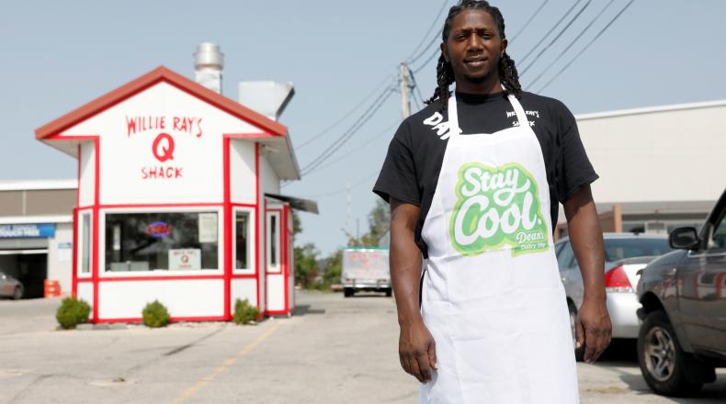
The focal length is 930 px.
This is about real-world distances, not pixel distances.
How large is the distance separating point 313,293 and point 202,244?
109ft

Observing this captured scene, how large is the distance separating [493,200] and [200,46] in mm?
21876

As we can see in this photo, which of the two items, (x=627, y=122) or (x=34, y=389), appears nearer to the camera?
(x=34, y=389)

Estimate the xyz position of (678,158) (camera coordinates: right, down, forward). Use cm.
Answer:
(1522, -211, 4500)

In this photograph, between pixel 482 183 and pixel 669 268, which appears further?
pixel 669 268

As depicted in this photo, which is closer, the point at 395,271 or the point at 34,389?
the point at 395,271

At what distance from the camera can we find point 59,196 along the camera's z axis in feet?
156

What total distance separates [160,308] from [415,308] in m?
16.5

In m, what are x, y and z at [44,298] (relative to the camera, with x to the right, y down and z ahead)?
(-14.85, 4.52, 43.53)

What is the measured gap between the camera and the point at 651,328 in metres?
8.22

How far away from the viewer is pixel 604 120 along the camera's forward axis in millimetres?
45875

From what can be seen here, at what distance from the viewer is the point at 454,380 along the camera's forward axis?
2.93m

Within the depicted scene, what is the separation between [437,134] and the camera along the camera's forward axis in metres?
3.06

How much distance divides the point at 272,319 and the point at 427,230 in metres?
18.3

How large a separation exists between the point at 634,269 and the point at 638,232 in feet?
8.12

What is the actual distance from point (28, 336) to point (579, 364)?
11.1 m

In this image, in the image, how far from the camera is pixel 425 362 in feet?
9.68

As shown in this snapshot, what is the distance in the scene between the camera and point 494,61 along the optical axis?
10.4 ft

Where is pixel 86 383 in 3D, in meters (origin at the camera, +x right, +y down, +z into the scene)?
(-2.87, 1.89, 9.70)

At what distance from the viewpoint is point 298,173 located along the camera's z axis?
27312 millimetres

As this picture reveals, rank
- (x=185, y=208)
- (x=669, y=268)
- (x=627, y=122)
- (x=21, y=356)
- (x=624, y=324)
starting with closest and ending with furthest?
(x=669, y=268), (x=624, y=324), (x=21, y=356), (x=185, y=208), (x=627, y=122)

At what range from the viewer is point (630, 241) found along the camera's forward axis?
38.1ft

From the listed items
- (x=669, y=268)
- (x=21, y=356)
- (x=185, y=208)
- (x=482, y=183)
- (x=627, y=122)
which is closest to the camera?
(x=482, y=183)
